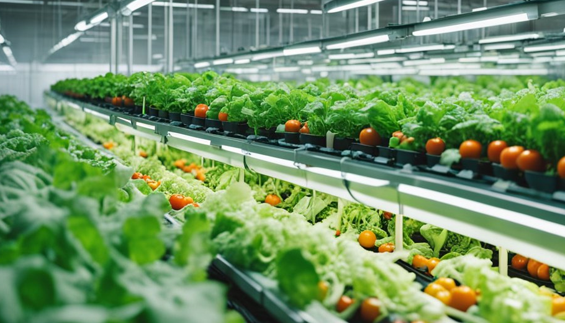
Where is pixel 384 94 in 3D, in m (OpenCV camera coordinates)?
(0.71, -0.46, 4.04)

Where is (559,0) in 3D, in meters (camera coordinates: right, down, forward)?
(2.50, -1.45, 5.17)

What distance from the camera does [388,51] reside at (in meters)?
13.2

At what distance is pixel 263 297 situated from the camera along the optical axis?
8.09ft

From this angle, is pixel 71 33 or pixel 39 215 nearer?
pixel 39 215

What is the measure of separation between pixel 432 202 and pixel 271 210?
1.06 metres

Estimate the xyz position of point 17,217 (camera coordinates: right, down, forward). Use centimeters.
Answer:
(-91, 19, 209)

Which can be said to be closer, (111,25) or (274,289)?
(274,289)

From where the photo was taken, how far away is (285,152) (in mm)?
3624

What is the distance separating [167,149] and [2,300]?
6.34 metres

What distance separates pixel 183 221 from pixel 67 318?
2.54 meters

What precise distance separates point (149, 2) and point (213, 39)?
57.3ft

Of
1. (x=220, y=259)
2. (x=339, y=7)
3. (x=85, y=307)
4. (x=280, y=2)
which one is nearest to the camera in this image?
(x=85, y=307)

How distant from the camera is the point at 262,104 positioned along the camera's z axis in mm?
4385

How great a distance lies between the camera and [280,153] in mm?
3683

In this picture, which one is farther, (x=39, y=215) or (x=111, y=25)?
(x=111, y=25)

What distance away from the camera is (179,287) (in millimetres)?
1827

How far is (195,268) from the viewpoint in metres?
2.05

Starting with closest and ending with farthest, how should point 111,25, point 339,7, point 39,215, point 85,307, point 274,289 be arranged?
1. point 85,307
2. point 39,215
3. point 274,289
4. point 339,7
5. point 111,25

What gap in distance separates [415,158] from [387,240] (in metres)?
1.31

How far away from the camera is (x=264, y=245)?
110 inches

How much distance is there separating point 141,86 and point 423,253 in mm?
4165

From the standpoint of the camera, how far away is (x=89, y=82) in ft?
35.3
